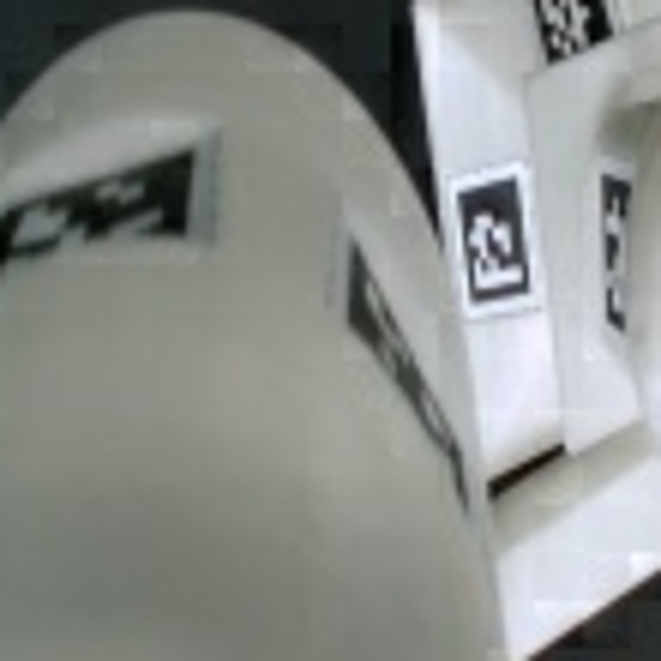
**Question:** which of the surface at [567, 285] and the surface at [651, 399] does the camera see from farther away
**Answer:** the surface at [567, 285]

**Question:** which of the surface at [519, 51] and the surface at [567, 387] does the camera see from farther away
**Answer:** the surface at [519, 51]

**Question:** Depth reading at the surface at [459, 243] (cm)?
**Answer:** 28.4 cm

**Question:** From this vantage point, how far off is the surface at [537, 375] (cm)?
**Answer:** 28.4 cm

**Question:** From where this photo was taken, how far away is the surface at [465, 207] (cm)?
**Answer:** 28.0 cm

